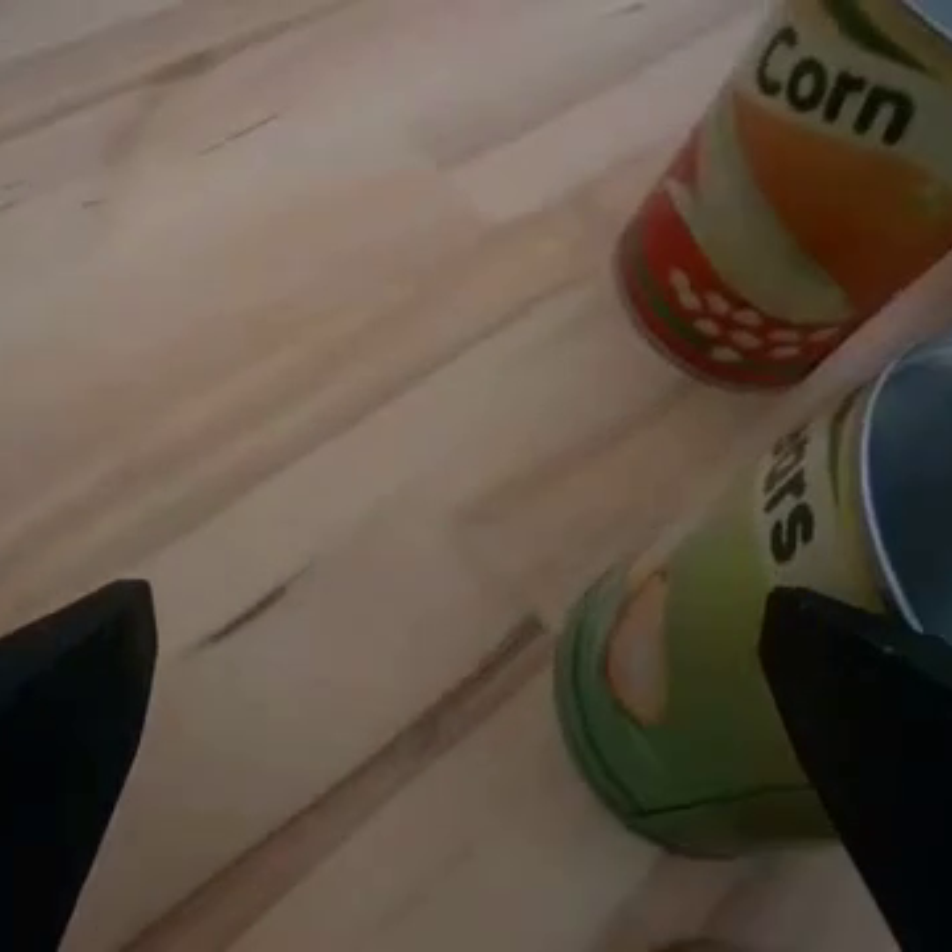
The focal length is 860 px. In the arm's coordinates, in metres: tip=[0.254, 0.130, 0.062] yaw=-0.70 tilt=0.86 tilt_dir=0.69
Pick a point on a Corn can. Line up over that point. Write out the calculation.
Corn can: pixel (847, 159)
Going straight down, the gripper lands at: (377, 748)
Gap right in the image ≈ 0.080 m
Gap up in the image ≈ 0.101 m
Image right, in the arm's axes = (cos(yaw), sin(yaw)) = (cos(-0.70), sin(-0.70)) = (0.765, -0.644)
Image up, in the arm's axes = (-sin(yaw), cos(yaw)) = (0.644, 0.765)
Move = gap right × image right + gap up × image up = 0.080 × (0.765, -0.644) + 0.101 × (0.644, 0.765) = (0.126, 0.026) m
Target = tip + move = (0.254, 0.130) + (0.126, 0.026) = (0.380, 0.156) m
Length of the move = √(0.126² + 0.026²) = 0.129 m
Lined up before the move (within 0.02 m)? 0.129 ≥ 0.02, so no
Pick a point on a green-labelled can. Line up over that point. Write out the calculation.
Green-labelled can: pixel (707, 675)
Going straight down, the gripper lands at: (377, 748)
Gap right in the image ≈ 0.043 m
Gap up in the image ≈ 0.002 m
Image right, in the arm's axes = (cos(yaw), sin(yaw)) = (cos(-0.70), sin(-0.70)) = (0.765, -0.644)
Image up, in the arm's axes = (-sin(yaw), cos(yaw)) = (0.644, 0.765)
Move = gap right × image right + gap up × image up = 0.043 × (0.765, -0.644) + 0.002 × (0.644, 0.765) = (0.034, -0.026) m
Target = tip + move = (0.254, 0.130) + (0.034, -0.026) = (0.288, 0.104) m
Length of the move = √(0.034² + (-0.026)²) = 0.043 m
Lined up before the move (within 0.02 m)? 0.043 ≥ 0.02, so no
